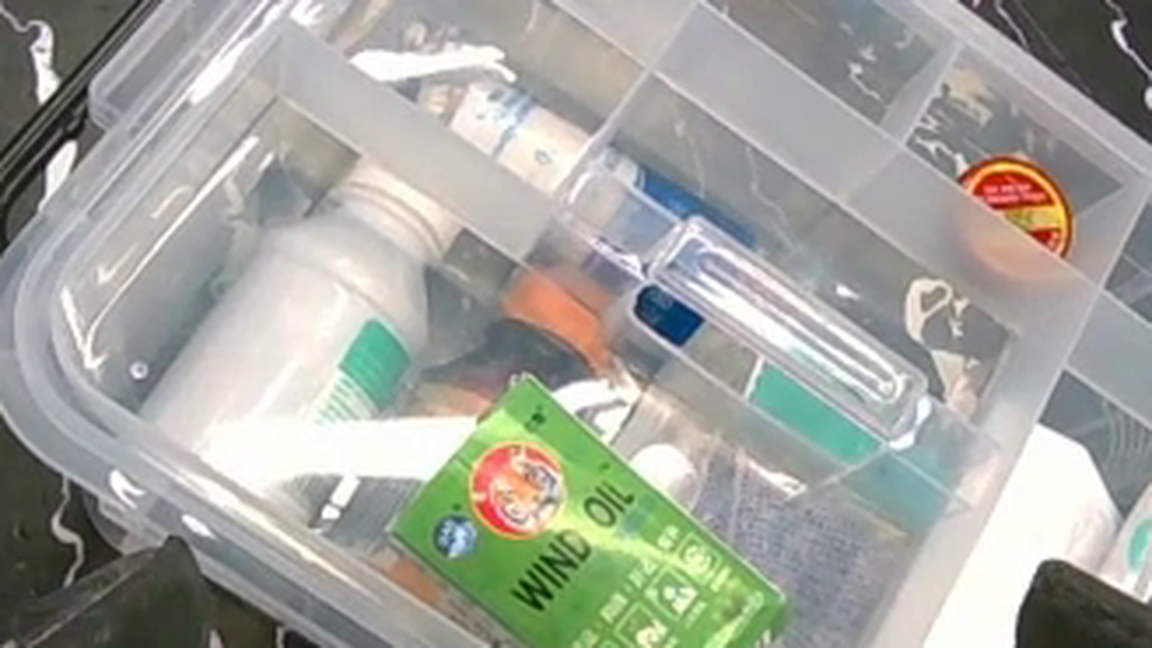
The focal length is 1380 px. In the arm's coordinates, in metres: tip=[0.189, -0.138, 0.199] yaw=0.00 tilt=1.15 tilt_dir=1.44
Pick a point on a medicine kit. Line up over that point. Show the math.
Medicine kit: pixel (611, 110)
Spot straight below the gripper: (491, 641)
Error right in the image ≈ 0.025 m
Error up in the image ≈ 0.103 m
Image right, in the arm's axes = (cos(yaw), sin(yaw)) = (cos(0.00), sin(0.00)) = (1.000, 0.000)
Image up, in the arm's axes = (-sin(yaw), cos(yaw)) = (0.000, 1.000)
Move = error right · image right + error up · image up = 0.025 · (1.000, 0.000) + 0.103 · (0.000, 1.000) = (0.025, 0.103) m
New position = tip + move = (0.189, -0.138) + (0.025, 0.103) = (0.214, -0.035) m
Length of the move = √(0.025² + 0.103²) = 0.106 m
Lined up before moving (within 0.02 m)? 0.106 ≥ 0.02, so no
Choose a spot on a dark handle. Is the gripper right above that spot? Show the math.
Dark handle: pixel (57, 124)
Spot straight below the gripper: (491, 641)
Error right in the image ≈ -0.085 m
Error up in the image ≈ 0.130 m
Image right, in the arm's axes = (cos(yaw), sin(yaw)) = (cos(0.00), sin(0.00)) = (1.000, 0.000)
Image up, in the arm's axes = (-sin(yaw), cos(yaw)) = (0.000, 1.000)
Move = error right · image right + error up · image up = -0.085 · (1.000, 0.000) + 0.130 · (0.000, 1.000) = (-0.085, 0.130) m
New position = tip + move = (0.189, -0.138) + (-0.085, 0.130) = (0.104, -0.008) m
Length of the move = √((-0.085)² + 0.130²) = 0.155 m
Lined up (within 0.02 m)? 0.155 ≥ 0.02, so no
